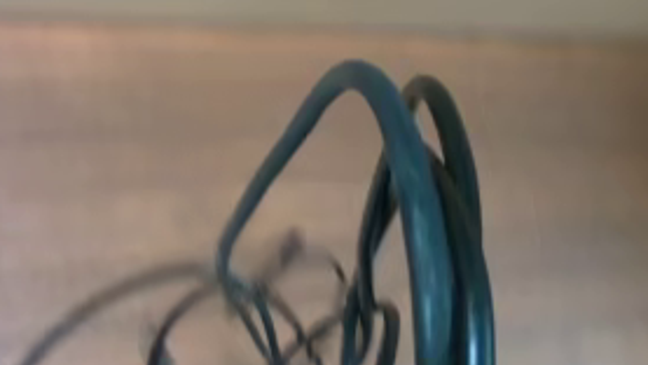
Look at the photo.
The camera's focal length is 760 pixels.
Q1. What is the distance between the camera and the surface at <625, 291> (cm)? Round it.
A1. 62 cm

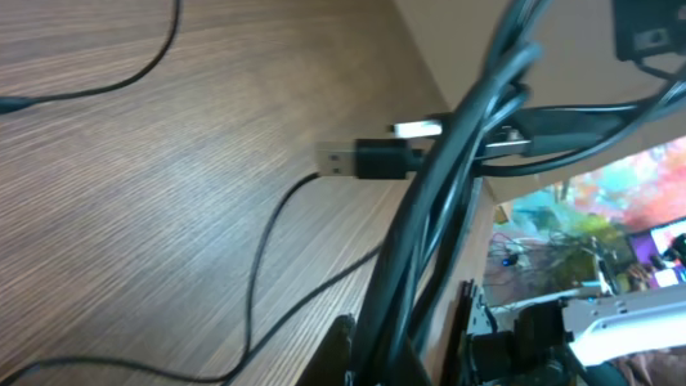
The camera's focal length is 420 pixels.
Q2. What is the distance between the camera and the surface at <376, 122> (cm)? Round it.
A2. 64 cm

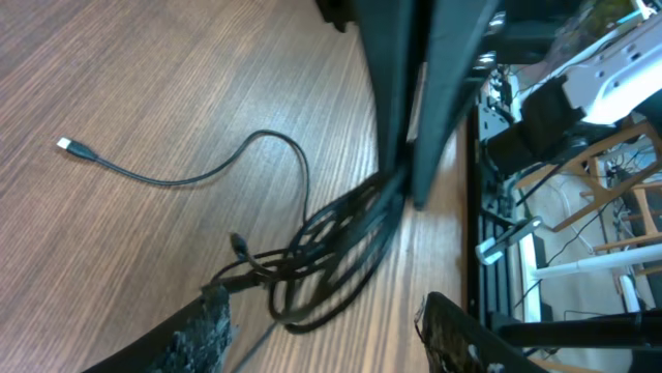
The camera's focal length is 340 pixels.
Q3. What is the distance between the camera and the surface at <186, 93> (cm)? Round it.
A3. 34 cm

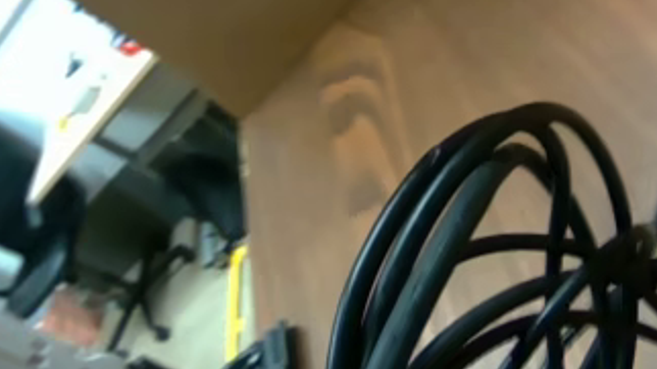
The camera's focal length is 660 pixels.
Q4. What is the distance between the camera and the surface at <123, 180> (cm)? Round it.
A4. 280 cm

